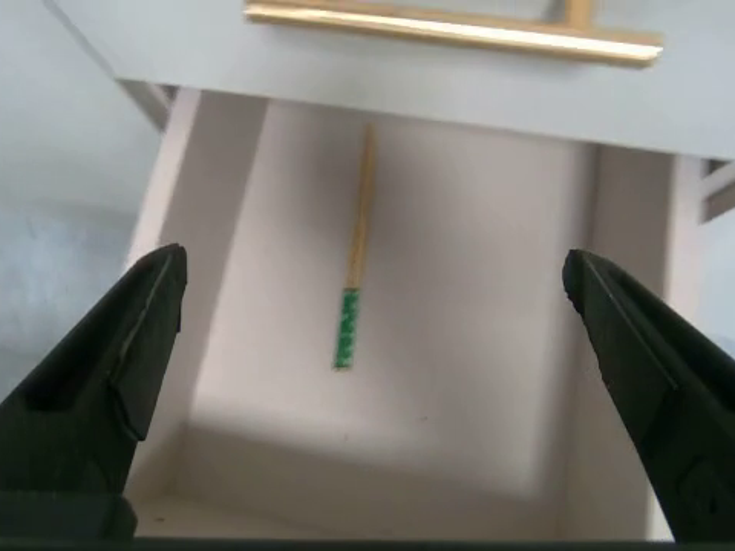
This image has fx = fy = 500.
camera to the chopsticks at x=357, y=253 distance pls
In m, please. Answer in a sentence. Seen from the camera, the chopsticks at x=357, y=253 lies at a depth of 0.465 m.
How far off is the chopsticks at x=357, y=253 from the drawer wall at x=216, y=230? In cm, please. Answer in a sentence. The direct distance between the drawer wall at x=216, y=230 and the chopsticks at x=357, y=253 works out to 12.9 cm.
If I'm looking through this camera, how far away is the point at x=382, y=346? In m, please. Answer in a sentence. The distance from the camera to the point at x=382, y=346 is 0.446 m.
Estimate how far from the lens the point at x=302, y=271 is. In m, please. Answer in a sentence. The camera sees the point at x=302, y=271 at a depth of 0.465 m.
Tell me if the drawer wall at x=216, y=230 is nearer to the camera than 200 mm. no
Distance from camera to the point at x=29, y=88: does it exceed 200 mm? yes
